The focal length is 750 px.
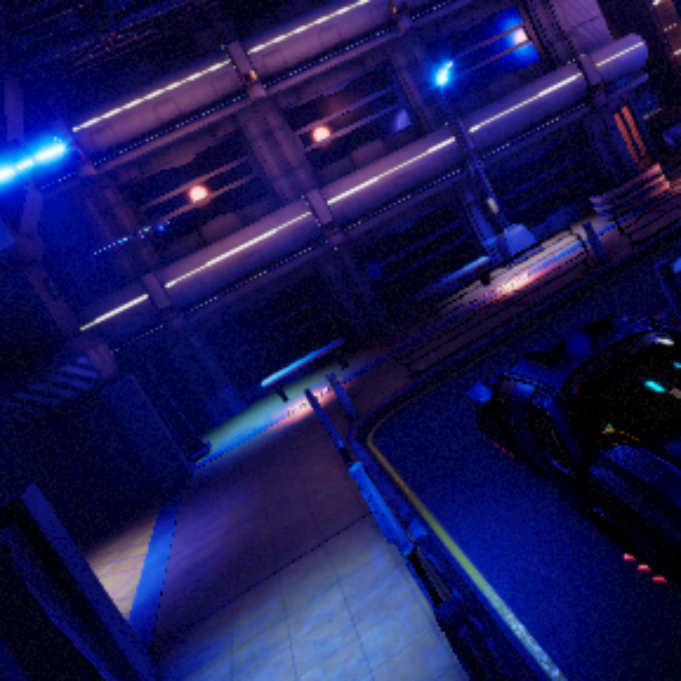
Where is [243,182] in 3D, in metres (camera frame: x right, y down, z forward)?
(-2.69, -4.75, 23.02)

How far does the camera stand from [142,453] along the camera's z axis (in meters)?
18.3

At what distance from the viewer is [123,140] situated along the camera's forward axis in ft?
70.9

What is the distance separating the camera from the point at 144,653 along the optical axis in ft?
31.6

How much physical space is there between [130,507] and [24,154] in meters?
12.7

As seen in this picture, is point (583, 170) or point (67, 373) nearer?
point (67, 373)

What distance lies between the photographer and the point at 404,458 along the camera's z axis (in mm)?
12691

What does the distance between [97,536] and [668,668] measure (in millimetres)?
14687

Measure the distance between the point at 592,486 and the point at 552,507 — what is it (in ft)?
7.77

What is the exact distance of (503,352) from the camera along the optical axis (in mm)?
15308

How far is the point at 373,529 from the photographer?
10.2 meters

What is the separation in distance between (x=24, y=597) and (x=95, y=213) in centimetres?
2196

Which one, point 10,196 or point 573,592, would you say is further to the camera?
point 10,196

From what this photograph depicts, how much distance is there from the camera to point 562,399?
6.95 meters

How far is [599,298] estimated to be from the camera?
1521 cm

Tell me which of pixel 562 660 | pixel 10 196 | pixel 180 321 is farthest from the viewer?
pixel 180 321

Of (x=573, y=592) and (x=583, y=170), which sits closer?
(x=573, y=592)

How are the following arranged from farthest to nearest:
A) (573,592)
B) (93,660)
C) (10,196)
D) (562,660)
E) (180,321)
(180,321) → (10,196) → (93,660) → (573,592) → (562,660)

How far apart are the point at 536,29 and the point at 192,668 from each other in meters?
21.5

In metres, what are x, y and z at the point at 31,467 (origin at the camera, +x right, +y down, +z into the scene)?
(-6.58, 2.74, 18.15)

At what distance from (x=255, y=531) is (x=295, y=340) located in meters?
11.5

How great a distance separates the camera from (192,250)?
2286cm

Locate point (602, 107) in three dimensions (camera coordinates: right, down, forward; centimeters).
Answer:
(857, -761, 2316)
